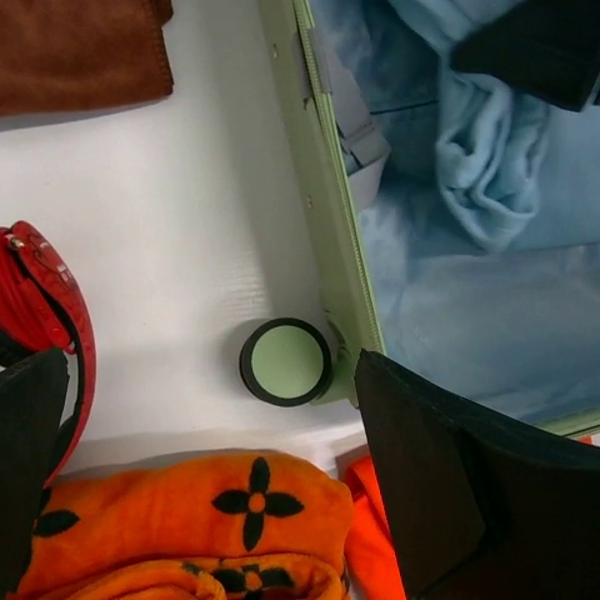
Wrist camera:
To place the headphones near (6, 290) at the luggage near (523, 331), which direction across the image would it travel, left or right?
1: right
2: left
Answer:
1
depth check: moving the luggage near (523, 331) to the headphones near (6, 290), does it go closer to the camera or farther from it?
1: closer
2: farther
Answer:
1
